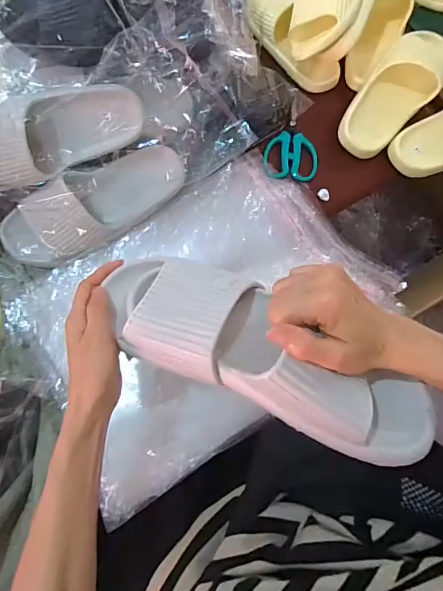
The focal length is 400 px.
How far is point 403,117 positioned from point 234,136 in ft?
0.926

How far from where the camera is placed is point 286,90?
0.645 m

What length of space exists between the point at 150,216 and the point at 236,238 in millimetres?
129

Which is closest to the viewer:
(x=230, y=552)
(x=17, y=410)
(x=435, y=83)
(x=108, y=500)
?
(x=230, y=552)

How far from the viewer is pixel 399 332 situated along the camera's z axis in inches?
13.04

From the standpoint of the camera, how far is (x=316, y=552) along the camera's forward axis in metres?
0.367

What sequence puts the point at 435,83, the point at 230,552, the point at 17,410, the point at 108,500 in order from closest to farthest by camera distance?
the point at 230,552 → the point at 108,500 → the point at 17,410 → the point at 435,83

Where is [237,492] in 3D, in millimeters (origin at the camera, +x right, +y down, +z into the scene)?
(17, 197, 439)

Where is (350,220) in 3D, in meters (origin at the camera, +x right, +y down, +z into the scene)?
(0.321, -0.191, 0.985)

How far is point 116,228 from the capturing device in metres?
0.561

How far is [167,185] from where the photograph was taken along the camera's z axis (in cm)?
58.7

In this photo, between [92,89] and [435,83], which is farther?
[435,83]

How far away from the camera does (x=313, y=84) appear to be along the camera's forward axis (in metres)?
0.656

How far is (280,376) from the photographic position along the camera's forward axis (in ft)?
1.017

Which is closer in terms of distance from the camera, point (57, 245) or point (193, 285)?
point (193, 285)

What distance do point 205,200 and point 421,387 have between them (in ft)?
1.218

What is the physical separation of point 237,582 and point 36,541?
0.164m

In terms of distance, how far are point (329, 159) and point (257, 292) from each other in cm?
34.5

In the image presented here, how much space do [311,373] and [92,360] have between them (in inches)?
7.72

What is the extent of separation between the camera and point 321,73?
64.2 centimetres

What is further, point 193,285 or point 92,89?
point 92,89

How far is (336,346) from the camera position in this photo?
0.995 ft

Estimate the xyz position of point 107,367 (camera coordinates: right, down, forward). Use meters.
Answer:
(-0.104, 0.063, 0.384)
